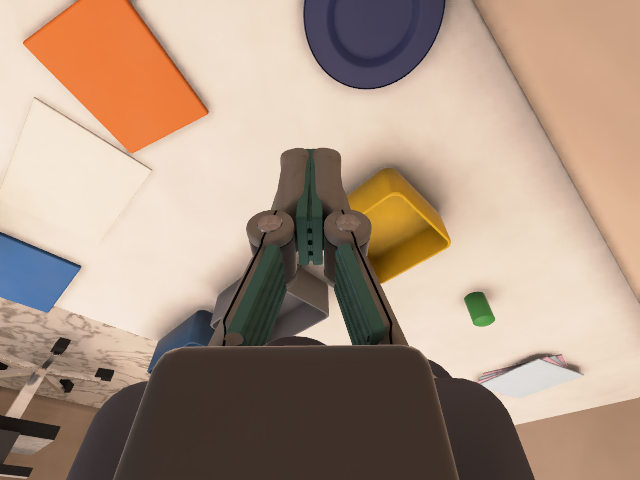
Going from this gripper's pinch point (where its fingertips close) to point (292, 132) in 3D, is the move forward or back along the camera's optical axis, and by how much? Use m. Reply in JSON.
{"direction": "forward", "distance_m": 0.127}

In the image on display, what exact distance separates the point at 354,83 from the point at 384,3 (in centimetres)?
4.8

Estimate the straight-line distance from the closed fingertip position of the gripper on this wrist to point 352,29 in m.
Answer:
0.137

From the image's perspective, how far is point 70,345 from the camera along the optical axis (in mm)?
2124

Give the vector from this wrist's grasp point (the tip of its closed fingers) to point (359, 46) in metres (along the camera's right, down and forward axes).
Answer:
(0.030, -0.107, 0.079)

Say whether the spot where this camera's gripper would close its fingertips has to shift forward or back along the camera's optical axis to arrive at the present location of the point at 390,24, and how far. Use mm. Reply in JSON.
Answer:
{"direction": "forward", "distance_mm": 71}

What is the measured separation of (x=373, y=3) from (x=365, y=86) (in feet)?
0.156

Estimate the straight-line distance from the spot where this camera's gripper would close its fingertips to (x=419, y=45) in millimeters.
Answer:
147

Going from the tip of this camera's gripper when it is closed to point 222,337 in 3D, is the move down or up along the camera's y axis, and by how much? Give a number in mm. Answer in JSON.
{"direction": "down", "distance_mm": 44}

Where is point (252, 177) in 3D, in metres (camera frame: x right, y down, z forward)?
(-0.060, -0.056, 0.292)

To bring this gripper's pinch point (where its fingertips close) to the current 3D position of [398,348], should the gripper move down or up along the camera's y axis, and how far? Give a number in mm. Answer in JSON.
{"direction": "down", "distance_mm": 32}

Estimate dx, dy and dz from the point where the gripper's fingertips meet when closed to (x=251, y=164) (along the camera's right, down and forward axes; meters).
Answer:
(-0.056, -0.045, 0.148)

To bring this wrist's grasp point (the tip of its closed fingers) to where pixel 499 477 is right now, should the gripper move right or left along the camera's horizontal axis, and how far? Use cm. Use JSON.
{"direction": "right", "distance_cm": 2.9}

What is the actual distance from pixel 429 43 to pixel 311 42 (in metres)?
0.076

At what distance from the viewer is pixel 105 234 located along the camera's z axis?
1.109 ft

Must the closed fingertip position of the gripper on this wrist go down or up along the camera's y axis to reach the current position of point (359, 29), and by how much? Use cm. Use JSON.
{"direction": "up", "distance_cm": 11.4}

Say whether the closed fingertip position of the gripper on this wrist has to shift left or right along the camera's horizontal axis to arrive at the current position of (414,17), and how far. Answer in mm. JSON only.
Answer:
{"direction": "right", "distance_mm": 62}

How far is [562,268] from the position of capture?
0.386 m

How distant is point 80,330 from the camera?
6.533ft

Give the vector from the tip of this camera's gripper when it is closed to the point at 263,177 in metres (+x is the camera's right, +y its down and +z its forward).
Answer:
(-0.047, -0.036, 0.157)
